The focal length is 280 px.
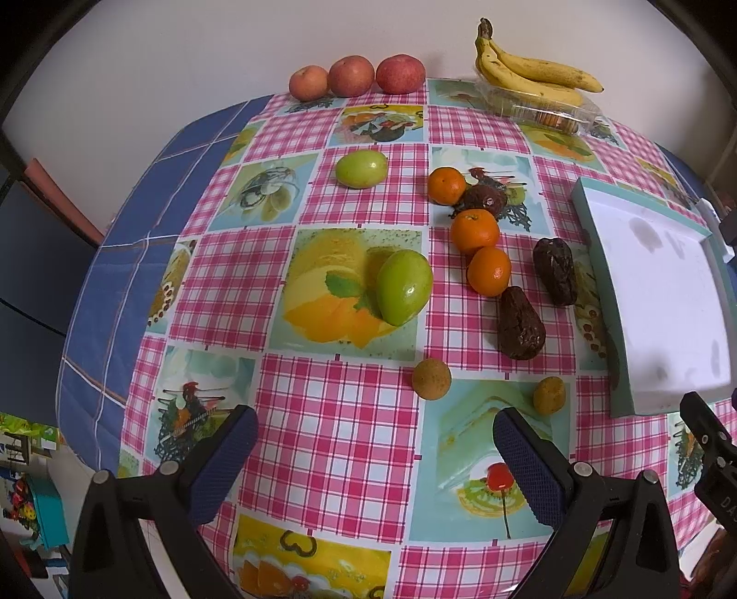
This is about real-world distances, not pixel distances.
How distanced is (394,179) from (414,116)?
0.134 m

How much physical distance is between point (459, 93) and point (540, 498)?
503mm

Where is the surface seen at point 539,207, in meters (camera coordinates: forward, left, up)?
(0.228, -0.165, 0.116)

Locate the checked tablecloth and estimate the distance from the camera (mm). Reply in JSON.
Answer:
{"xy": [336, 424], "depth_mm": 184}

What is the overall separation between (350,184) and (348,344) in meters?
0.152

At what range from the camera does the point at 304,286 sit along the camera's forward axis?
22.6cm

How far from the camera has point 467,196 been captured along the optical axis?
213mm

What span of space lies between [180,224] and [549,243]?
0.404 metres

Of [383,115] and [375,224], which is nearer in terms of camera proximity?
[375,224]

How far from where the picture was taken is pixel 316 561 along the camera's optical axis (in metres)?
0.139

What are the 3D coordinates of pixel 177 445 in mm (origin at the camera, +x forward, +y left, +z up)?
(186, 170, -106)

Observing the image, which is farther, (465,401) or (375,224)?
(375,224)

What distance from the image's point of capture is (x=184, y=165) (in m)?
0.353

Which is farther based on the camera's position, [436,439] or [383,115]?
[383,115]

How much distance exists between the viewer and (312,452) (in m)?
0.177

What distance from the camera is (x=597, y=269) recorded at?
18.5 cm

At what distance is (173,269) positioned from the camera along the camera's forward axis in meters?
0.260

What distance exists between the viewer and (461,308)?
20.3 centimetres
